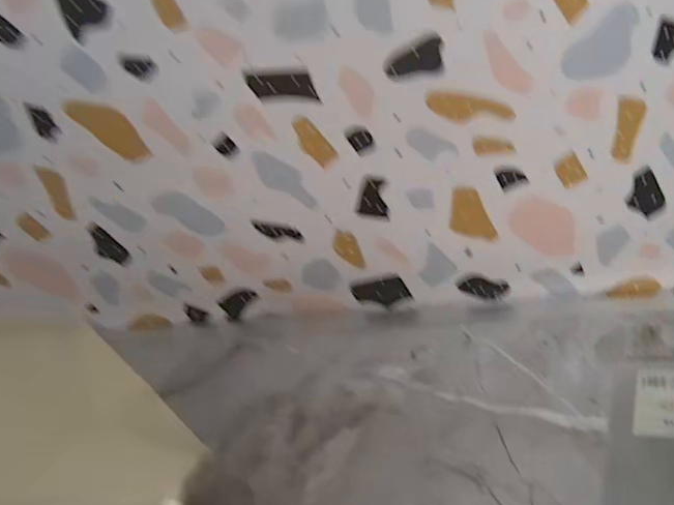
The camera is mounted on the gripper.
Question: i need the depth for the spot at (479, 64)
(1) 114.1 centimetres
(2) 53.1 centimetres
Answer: 2

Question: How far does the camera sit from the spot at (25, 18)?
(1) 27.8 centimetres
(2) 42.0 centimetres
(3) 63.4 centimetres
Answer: 3

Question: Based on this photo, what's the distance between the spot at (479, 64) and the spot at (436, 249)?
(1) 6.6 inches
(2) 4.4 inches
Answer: 1

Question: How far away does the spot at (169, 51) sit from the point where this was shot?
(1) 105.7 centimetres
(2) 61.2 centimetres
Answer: 2

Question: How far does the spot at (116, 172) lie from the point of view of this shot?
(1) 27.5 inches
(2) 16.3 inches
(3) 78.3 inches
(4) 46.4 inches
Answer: 1

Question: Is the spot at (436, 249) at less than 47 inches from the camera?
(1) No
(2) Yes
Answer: 2

